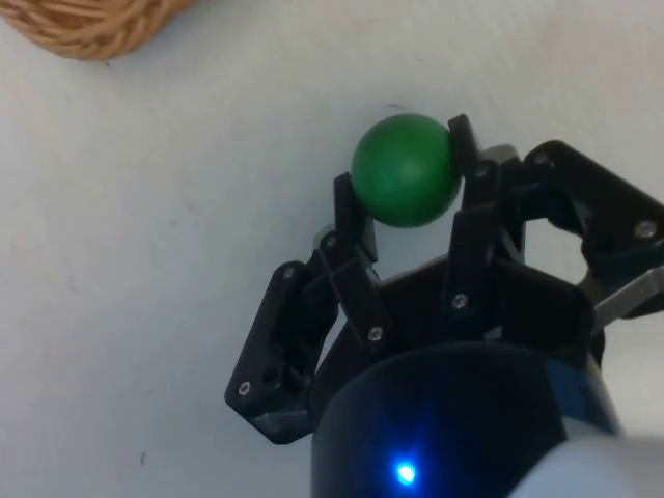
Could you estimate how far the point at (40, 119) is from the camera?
33.1 centimetres
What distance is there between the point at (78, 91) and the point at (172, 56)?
5.3 centimetres
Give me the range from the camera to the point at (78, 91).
32.2 centimetres
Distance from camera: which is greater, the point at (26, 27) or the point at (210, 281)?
The point at (210, 281)
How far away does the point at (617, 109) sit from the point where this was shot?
33.6 centimetres
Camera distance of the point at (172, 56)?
31.3 centimetres
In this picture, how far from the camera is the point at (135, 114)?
33.0 centimetres
